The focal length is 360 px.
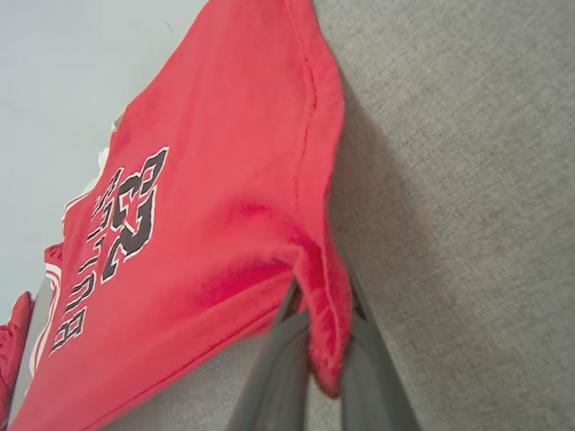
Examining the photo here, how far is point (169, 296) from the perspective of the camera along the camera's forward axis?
0.186m

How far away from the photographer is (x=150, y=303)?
197 millimetres

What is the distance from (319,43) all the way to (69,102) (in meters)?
0.605

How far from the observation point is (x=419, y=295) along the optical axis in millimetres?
111

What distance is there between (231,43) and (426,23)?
0.137m

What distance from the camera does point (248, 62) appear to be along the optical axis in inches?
8.53

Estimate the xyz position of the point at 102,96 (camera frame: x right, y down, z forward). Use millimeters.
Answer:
(-303, -196, 644)

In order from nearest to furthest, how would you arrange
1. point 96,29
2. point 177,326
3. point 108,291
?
1. point 177,326
2. point 108,291
3. point 96,29

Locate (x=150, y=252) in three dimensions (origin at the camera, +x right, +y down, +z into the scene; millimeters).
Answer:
(-80, 22, 227)

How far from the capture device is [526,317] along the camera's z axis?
3.47 inches

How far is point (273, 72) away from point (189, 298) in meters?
0.122

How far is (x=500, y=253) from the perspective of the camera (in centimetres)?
9.6

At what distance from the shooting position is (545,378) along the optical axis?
82mm

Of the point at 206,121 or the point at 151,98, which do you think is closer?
the point at 206,121

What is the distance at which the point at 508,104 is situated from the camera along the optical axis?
10.4 cm

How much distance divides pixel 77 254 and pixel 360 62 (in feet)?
1.018

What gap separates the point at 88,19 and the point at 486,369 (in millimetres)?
659

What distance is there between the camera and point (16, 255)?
89.1 centimetres

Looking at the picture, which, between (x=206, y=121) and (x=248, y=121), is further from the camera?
(x=206, y=121)

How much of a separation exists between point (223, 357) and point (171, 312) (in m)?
0.036

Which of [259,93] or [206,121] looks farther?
[206,121]

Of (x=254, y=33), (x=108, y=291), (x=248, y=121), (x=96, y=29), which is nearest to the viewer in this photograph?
(x=248, y=121)

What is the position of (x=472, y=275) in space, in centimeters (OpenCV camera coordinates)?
(5.4, 1.8, 10.0)
